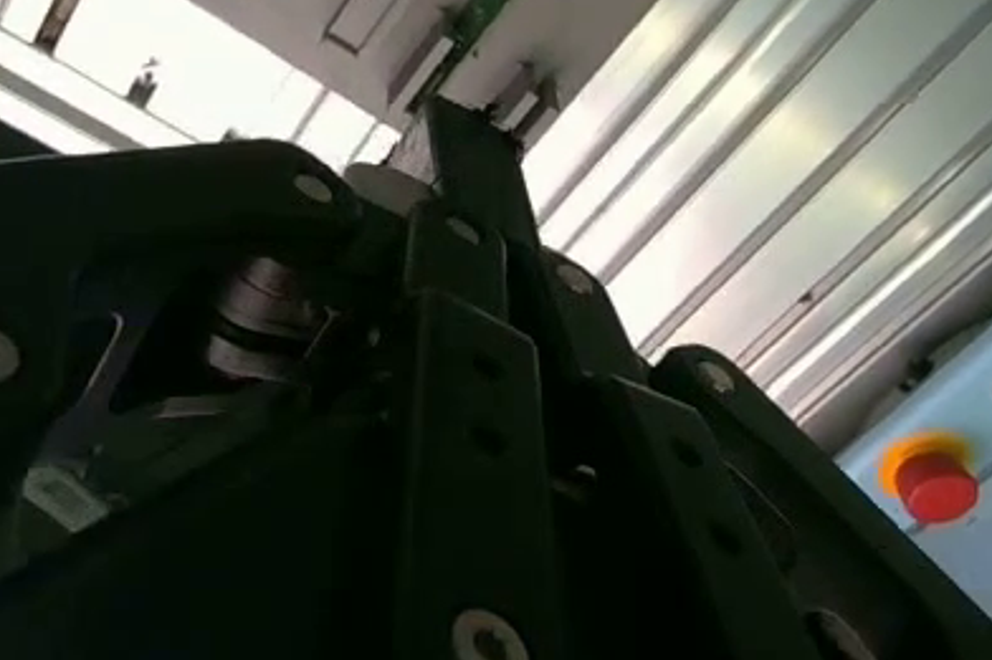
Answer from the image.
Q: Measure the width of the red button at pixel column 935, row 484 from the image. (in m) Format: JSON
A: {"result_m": 0.027}
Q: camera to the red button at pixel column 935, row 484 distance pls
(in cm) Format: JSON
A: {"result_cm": 39.5}
